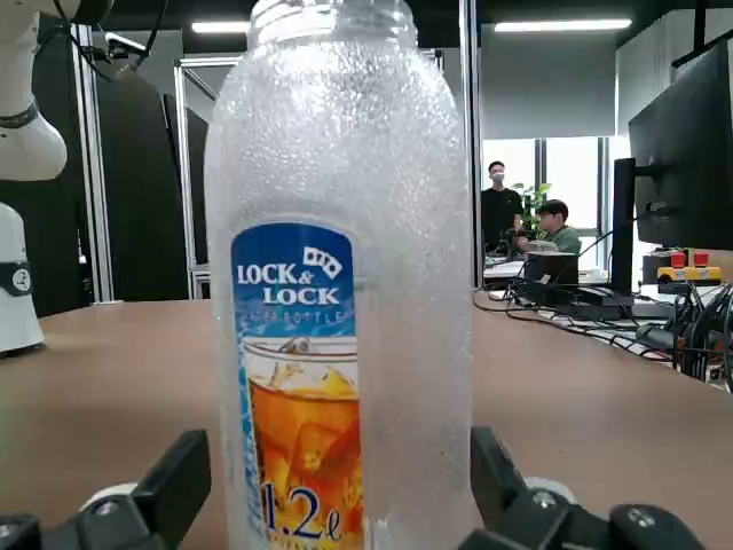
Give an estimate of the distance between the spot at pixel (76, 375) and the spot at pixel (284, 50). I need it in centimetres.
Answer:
61.4 cm.
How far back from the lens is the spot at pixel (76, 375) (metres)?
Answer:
0.579 m.
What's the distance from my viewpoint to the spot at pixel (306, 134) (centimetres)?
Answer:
11.6 cm.
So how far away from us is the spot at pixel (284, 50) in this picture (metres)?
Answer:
0.121 m.
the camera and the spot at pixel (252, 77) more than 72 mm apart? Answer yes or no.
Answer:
Yes.
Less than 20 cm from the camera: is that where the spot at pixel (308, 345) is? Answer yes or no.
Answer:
Yes.
